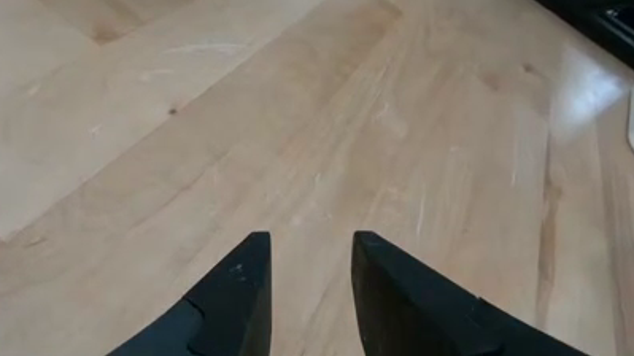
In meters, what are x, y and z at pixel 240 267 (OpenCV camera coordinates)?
(-0.013, 0.015, 0.086)

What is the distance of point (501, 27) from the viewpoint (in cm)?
50.2

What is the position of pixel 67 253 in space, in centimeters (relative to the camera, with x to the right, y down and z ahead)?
(-7.5, 2.3, 14.8)

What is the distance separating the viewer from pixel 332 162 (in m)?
0.243

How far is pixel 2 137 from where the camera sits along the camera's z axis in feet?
0.529

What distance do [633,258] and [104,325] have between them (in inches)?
12.35

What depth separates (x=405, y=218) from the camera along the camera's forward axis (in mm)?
244

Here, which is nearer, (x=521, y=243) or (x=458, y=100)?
(x=521, y=243)

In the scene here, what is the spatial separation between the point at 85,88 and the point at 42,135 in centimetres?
3.3

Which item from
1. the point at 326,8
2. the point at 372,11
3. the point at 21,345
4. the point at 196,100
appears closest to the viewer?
the point at 21,345

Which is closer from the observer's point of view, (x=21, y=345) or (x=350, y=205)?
(x=21, y=345)

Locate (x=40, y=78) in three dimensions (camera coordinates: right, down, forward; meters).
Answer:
(-0.106, -0.038, 0.186)

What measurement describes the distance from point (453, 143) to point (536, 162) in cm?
7.3

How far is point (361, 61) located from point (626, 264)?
0.645 ft

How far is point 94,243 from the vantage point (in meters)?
0.154

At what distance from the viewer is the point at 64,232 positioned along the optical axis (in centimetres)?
15.1

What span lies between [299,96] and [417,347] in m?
0.204

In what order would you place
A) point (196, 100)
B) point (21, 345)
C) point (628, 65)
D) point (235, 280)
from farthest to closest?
point (628, 65)
point (196, 100)
point (21, 345)
point (235, 280)

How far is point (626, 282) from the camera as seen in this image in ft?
1.008

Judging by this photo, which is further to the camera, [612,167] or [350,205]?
[612,167]

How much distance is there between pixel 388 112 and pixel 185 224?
0.524 feet

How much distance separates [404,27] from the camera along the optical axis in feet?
1.280

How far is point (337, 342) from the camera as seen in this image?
178mm
